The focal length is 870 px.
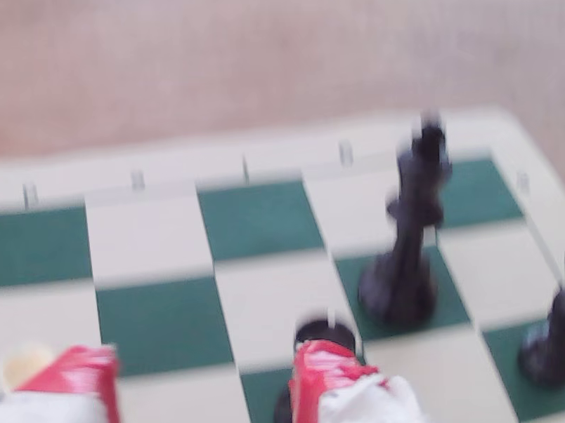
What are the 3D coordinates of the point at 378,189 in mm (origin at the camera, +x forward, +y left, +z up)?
(304, -34, 8)

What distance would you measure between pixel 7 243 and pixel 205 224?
2.59 inches

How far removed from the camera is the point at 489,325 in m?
0.262

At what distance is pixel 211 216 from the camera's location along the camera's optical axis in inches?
11.41

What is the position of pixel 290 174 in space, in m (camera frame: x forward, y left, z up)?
(0.307, -0.003, 0.013)

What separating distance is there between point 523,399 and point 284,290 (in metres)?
0.082

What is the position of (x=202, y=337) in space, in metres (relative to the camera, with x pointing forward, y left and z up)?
(0.253, 0.023, -0.037)

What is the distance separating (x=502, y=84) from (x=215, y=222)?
148mm

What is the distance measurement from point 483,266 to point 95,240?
128mm

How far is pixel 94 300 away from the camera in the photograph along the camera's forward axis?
0.853 ft

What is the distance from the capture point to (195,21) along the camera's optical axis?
376 millimetres

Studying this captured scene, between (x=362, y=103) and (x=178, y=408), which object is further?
(x=362, y=103)

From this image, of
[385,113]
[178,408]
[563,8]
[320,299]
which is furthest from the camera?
[563,8]

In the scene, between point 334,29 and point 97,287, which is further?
point 334,29

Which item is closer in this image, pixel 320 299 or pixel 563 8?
pixel 320 299

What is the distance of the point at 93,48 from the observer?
0.358m

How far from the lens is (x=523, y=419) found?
0.237 metres

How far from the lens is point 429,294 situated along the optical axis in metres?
0.260

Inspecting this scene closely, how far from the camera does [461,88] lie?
35.4 centimetres

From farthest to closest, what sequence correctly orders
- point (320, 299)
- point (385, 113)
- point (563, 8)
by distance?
point (563, 8) > point (385, 113) > point (320, 299)

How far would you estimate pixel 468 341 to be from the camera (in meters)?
0.258

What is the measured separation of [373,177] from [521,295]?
70mm

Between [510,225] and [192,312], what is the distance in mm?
116
